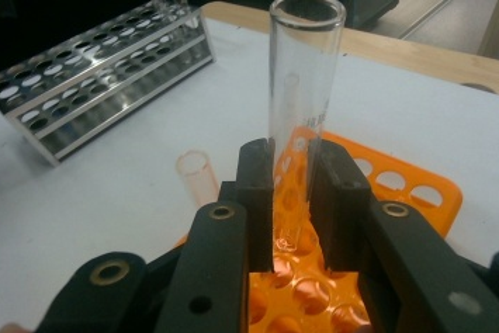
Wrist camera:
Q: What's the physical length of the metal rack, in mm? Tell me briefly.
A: I'd put the metal rack at 238 millimeters.
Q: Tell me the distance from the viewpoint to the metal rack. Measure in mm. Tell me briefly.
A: It's roughly 317 millimeters from the lens.
